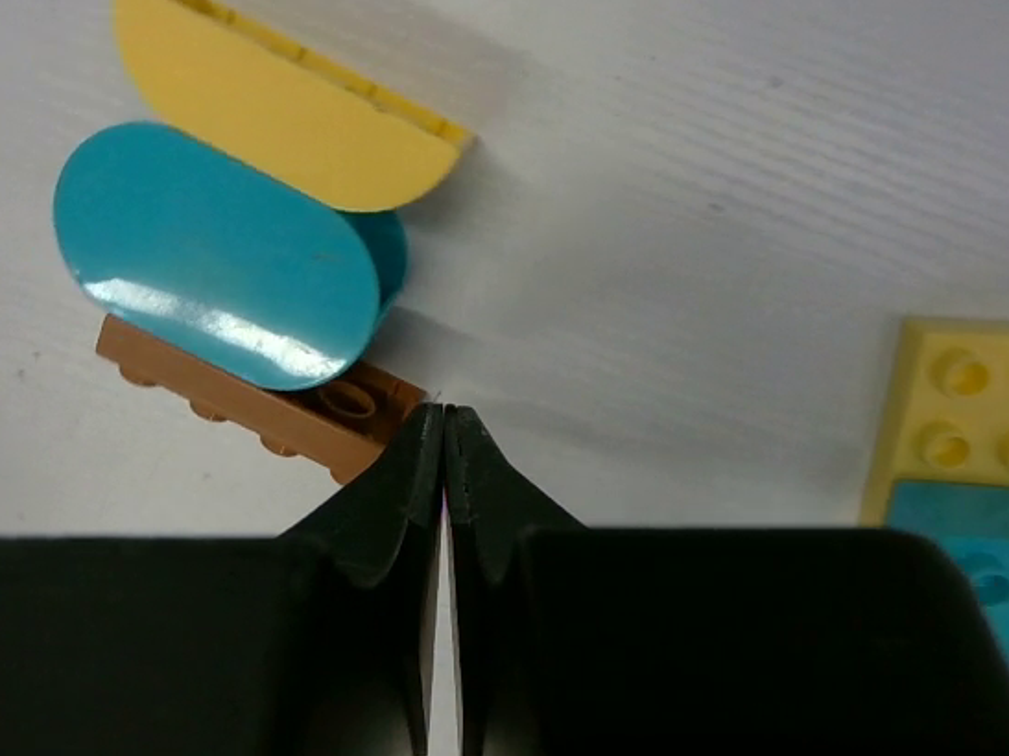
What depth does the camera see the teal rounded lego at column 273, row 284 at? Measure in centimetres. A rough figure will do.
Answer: Approximately 13 cm.
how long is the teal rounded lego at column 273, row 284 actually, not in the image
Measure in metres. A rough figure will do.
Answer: Approximately 0.06 m.
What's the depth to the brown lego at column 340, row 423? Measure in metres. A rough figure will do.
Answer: Approximately 0.14 m.
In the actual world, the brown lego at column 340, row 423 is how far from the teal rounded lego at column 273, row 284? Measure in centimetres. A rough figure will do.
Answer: Approximately 3 cm.
